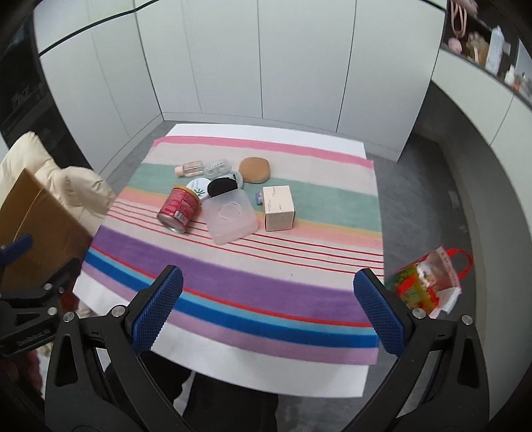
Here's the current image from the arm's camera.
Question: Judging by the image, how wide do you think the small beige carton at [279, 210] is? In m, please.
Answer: About 0.043m, judging by the image.

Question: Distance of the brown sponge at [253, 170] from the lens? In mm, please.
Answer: 394mm, roughly.

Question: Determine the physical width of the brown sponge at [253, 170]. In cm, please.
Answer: About 6.2cm, judging by the image.

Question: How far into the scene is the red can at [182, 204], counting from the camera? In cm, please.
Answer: Estimated at 30.9cm.

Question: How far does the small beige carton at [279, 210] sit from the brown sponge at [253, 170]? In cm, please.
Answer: 13.4cm or so.

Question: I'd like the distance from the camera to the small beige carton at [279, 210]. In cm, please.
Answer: 29.5cm from the camera.

